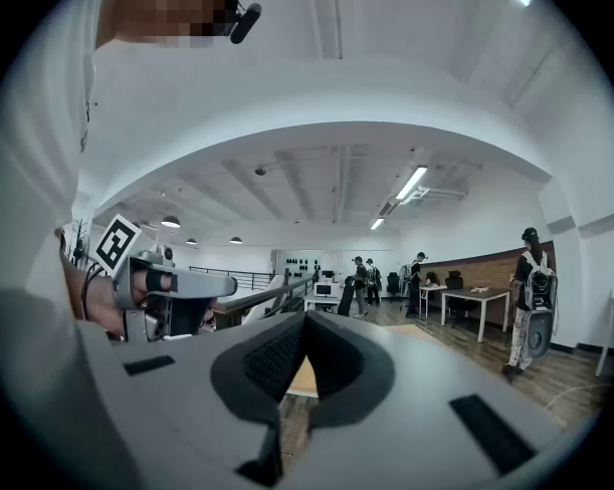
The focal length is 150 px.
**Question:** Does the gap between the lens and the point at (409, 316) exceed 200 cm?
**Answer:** yes

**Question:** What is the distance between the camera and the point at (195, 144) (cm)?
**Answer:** about 100.5 cm

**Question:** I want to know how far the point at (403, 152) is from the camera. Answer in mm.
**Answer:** about 2324 mm

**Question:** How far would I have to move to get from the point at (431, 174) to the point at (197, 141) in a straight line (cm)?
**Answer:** about 406.1 cm

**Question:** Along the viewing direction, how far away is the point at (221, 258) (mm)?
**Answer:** about 5559 mm

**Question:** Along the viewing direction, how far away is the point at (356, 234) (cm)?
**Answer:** about 532.8 cm

